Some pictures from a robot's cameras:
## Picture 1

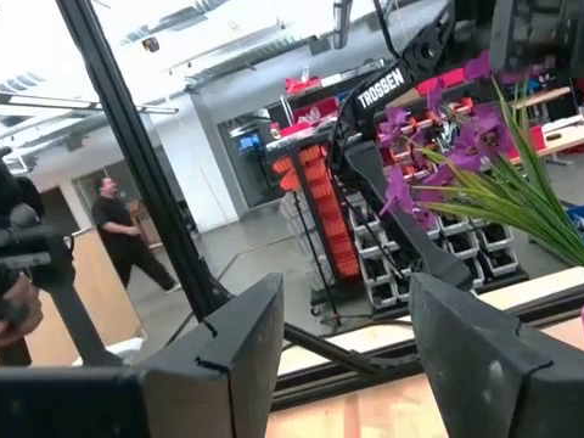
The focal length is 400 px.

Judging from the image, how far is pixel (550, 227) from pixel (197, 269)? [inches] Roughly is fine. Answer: 19
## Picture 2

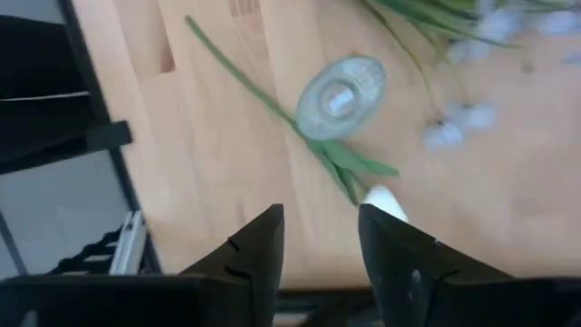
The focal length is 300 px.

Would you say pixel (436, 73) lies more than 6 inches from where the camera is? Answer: Yes
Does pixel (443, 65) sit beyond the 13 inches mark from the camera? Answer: No
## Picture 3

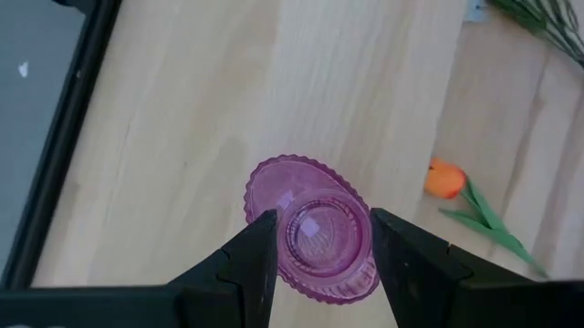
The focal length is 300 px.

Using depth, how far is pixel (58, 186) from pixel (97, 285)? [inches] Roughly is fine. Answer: 8
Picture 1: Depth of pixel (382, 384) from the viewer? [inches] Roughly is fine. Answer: 24
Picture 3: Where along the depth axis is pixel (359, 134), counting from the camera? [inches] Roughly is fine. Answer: 8
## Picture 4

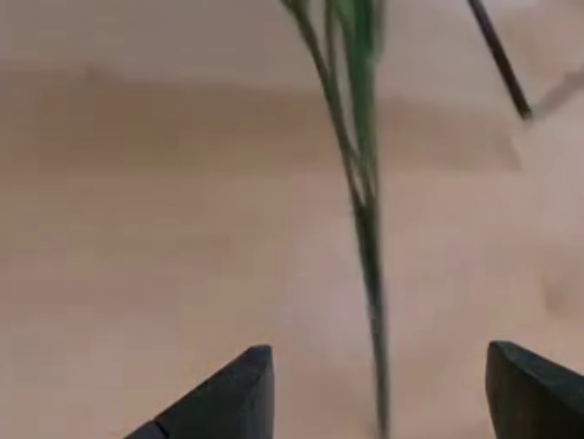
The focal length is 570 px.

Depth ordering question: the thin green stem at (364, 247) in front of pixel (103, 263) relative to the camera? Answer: No
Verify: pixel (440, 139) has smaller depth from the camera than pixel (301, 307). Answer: No
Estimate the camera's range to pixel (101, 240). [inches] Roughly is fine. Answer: 9
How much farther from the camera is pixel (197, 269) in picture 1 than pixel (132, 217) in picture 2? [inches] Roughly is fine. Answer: 11
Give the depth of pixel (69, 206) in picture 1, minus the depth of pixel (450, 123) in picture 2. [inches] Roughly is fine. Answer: 191
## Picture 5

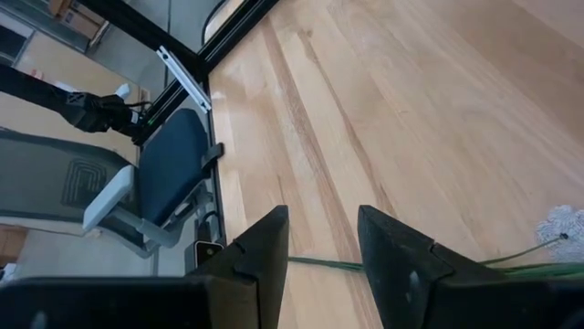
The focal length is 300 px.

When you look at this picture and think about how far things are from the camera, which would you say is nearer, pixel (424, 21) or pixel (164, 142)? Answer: pixel (424, 21)
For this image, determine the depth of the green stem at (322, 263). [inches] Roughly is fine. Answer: 12
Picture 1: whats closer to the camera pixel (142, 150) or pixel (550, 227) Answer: pixel (550, 227)
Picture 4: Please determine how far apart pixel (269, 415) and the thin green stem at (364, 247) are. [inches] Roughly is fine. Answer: 8
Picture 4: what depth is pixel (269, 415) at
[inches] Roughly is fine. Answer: 4
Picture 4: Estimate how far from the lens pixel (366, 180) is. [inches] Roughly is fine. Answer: 12
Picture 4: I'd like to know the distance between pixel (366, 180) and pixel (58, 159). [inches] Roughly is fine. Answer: 6
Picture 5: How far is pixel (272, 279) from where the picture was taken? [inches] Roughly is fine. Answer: 3
